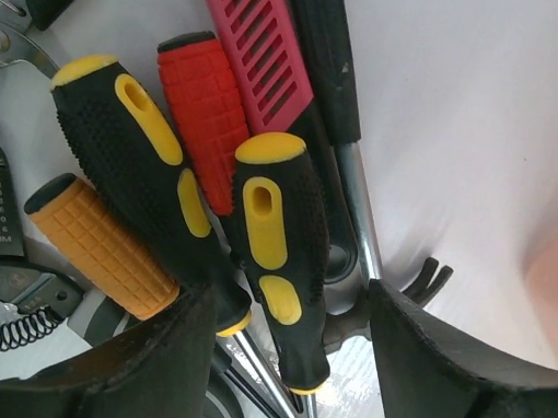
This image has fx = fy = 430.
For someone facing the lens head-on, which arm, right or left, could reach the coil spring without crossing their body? Right
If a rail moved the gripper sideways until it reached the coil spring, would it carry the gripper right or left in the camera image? Left
